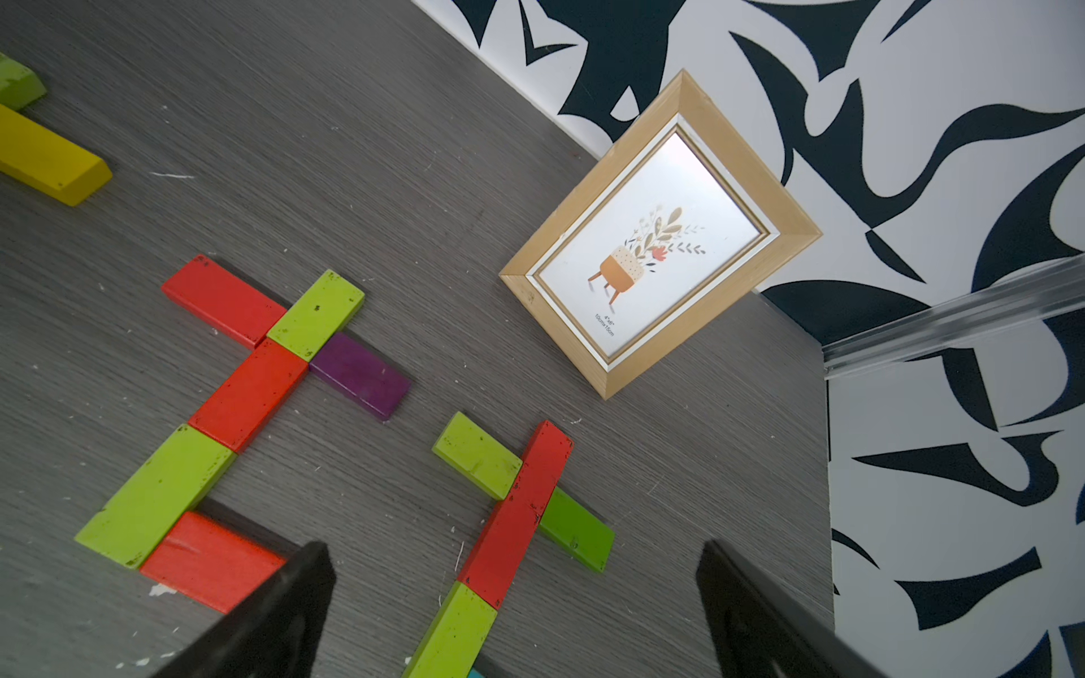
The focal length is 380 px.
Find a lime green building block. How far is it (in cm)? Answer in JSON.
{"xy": [465, 446], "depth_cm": 26.3}
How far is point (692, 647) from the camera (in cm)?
29.7
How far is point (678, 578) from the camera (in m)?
0.314
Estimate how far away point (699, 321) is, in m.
0.292
